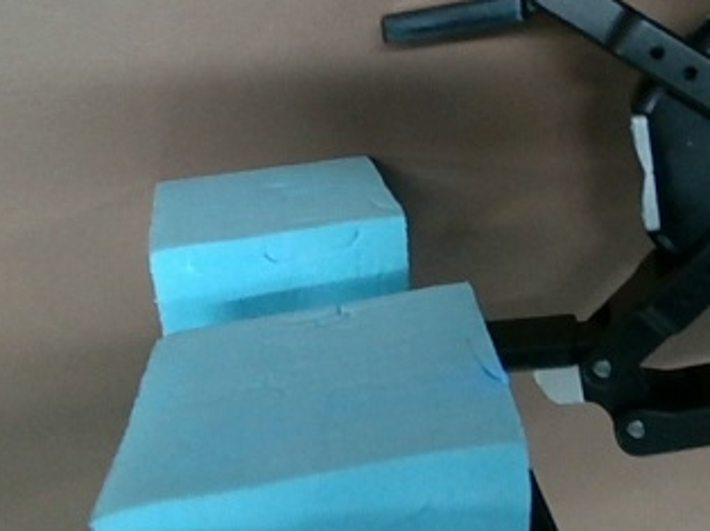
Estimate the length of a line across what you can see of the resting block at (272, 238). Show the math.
Actual span ≈ 6.1 cm
Endpoints: (149, 261), (403, 215)
Span in pixels = √((403 - 149)² + (261 - 215)²) = 258 px
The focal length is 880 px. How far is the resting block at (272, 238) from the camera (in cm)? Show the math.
Depth = focal length · actual span / span in pixels = 880 · 6.1 / 258 = 20.8 cm
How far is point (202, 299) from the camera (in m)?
0.206
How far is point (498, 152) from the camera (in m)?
0.274
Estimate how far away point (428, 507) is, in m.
0.125
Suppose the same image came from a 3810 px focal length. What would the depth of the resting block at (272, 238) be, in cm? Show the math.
Depth = focal length · actual span / span in pixels = 3810 · 6.1 / 258 = 90.1 cm
